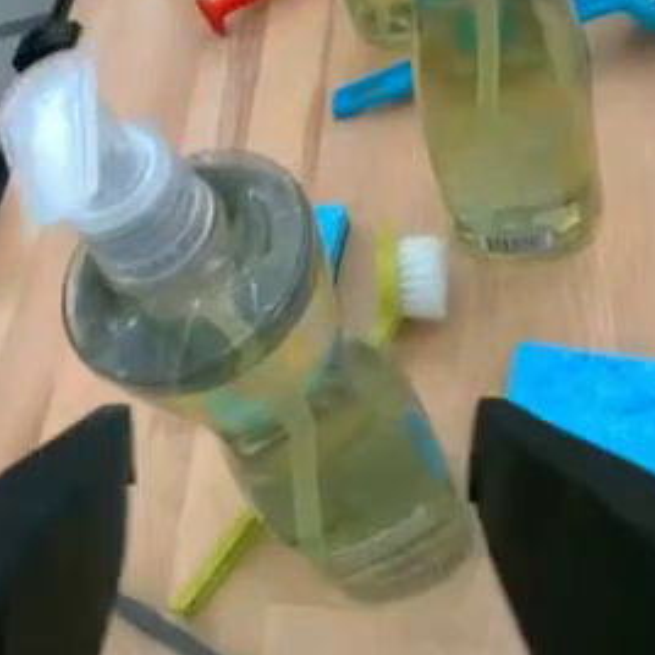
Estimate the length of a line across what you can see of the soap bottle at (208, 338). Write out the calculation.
Physical size ≈ 4.9 cm
Edge pixels: (123, 386), (326, 273)
Apparent size = √((326 - 123)² + (386 - 273)²) = 232 px
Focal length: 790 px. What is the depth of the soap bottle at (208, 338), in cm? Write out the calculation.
Depth = focal length × physical size / apparent size = 790 × 4.9 / 232 = 16.7 cm
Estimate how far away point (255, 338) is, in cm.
16.1
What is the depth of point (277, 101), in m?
0.480
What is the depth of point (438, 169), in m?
0.329
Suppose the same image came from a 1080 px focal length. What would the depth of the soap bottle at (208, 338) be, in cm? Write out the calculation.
Depth = focal length × physical size / apparent size = 1080 × 4.9 / 232 = 22.8 cm
